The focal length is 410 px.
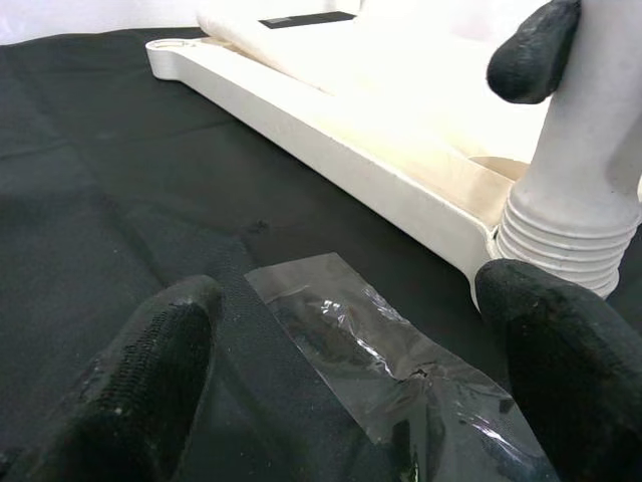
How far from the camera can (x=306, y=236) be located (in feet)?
0.810

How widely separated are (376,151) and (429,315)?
113 mm

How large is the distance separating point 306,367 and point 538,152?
0.432 feet

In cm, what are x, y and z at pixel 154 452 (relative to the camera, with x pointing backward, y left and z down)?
(-6.2, 2.6, 3.3)

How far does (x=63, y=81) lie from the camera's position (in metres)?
0.436

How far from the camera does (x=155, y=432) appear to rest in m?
0.063

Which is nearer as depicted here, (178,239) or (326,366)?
(326,366)

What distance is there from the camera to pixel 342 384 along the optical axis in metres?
0.170

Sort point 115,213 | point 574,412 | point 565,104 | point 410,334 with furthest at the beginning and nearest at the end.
point 115,213
point 410,334
point 565,104
point 574,412

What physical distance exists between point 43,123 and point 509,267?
406 millimetres

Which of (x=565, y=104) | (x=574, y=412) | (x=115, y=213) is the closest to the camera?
(x=574, y=412)

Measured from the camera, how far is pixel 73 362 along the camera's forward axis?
6.77 inches

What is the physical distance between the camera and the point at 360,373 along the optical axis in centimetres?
17.4

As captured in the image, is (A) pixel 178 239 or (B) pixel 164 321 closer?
(B) pixel 164 321

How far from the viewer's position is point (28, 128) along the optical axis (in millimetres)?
347

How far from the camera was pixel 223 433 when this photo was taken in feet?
0.499

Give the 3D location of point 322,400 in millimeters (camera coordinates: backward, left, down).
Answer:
(-164, 1, 64)

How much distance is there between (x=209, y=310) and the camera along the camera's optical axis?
87 mm

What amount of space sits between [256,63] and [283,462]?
371 millimetres

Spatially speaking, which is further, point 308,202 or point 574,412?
point 308,202

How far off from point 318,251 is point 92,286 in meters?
0.119

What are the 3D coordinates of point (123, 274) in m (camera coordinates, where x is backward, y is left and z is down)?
(-0.214, 0.105, 0.018)
